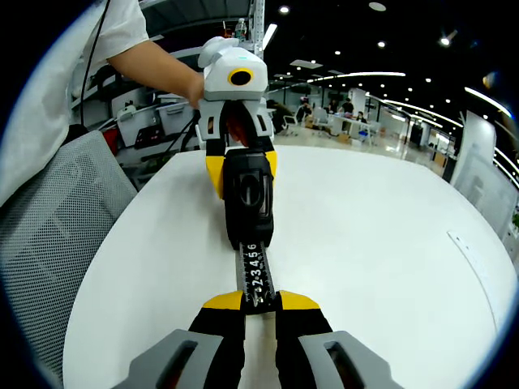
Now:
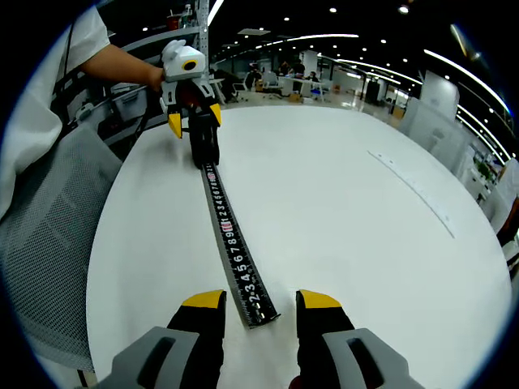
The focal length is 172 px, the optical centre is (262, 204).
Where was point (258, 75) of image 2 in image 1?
[308, 110]
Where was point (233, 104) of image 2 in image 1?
[283, 139]
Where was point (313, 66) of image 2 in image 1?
[361, 105]
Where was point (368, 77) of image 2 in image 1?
[412, 120]
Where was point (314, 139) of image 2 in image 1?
[393, 212]
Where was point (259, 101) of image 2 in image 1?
[308, 138]
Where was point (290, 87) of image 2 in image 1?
[339, 126]
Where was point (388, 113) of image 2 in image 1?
[430, 159]
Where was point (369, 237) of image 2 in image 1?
out of view
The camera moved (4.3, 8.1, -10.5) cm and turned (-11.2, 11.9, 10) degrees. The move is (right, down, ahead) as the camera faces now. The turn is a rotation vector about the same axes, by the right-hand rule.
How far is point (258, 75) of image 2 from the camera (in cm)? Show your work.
Same point in image 1: (308, 110)
Lens distortion: too large to triangulate
Depth by eye ≈ 403.2 cm
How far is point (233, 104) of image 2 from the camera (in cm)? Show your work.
Same point in image 1: (283, 139)
Lens distortion: too large to triangulate
Depth by eye ≈ 350.8 cm
